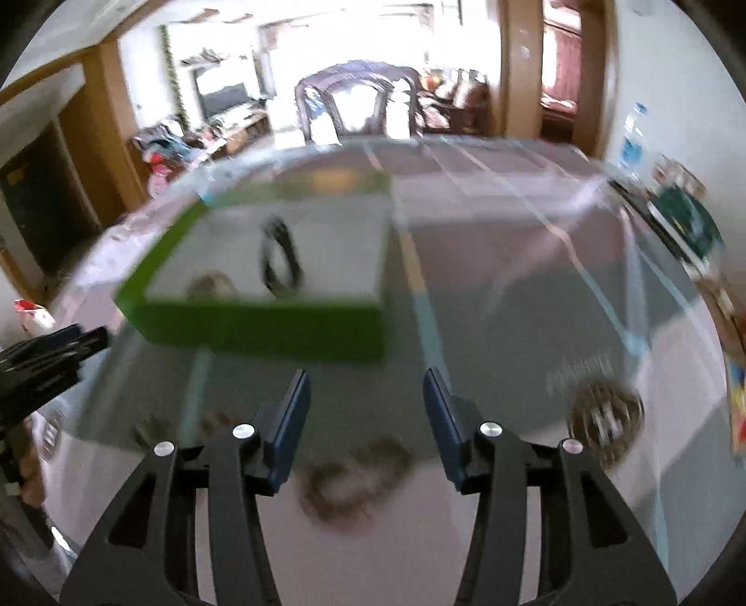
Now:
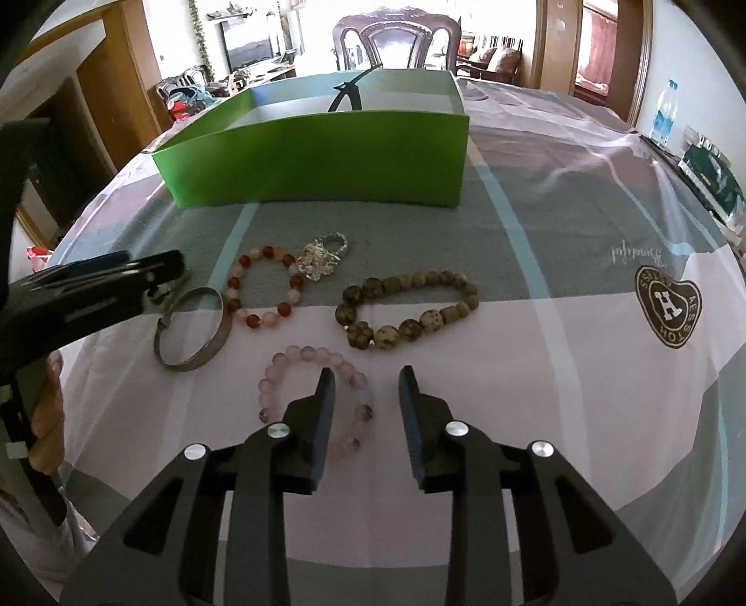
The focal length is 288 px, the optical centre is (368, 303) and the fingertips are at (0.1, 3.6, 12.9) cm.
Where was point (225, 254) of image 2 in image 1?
[186, 413]
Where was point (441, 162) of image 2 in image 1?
[359, 336]
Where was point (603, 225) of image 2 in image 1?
[544, 346]
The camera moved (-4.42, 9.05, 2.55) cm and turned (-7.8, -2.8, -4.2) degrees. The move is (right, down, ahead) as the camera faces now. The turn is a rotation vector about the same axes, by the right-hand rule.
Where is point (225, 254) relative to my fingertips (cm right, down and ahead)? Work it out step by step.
Match in image 1: (186, 413)
Lens distortion: too large to triangulate
Depth ≈ 19.4 cm
Right of the camera ≈ -10.7 cm
Down from the camera ≈ -3.7 cm
From the fingertips = (right, down, depth) - fingertips = (-10.7, -3.7, 19.4) - (0.1, 3.6, 12.9) = (-10.8, -7.3, 6.5) cm
Would closing now pinch that exact spot? no
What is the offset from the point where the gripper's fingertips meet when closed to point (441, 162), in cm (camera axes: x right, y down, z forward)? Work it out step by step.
Match in image 1: (359, 336)
Lens distortion: too large to triangulate
Depth ≈ 16.9 cm
Right of the camera ≈ 4.8 cm
Down from the camera ≈ -9.3 cm
From the fingertips = (right, down, depth) - fingertips = (4.8, -9.3, 16.9) - (0.1, 3.6, 12.9) = (4.7, -12.9, 4.0) cm
Would closing now pinch that exact spot? no
